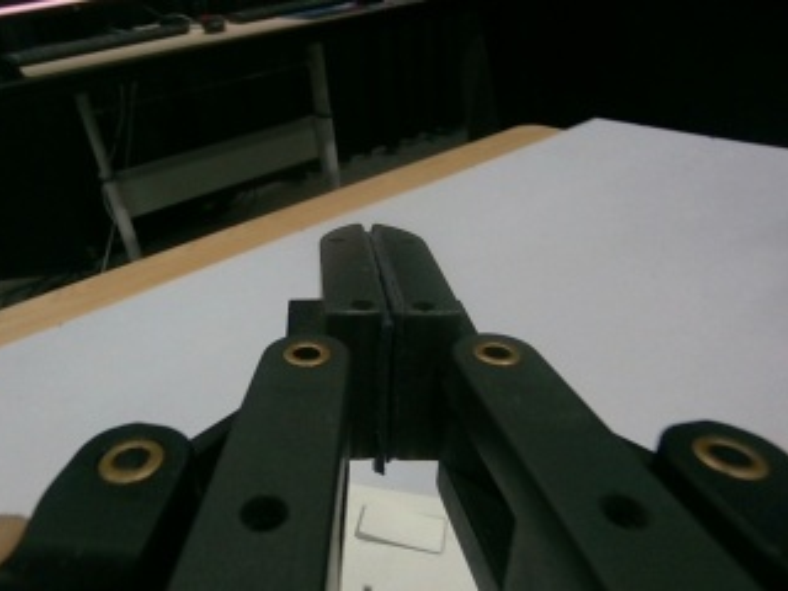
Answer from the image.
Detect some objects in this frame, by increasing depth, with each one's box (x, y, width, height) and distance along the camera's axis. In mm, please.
1. black keyboard: [5, 22, 185, 44], 1264 mm
2. black computer mouse: [199, 15, 28, 19], 1348 mm
3. desk with metal legs: [22, 0, 399, 261], 1682 mm

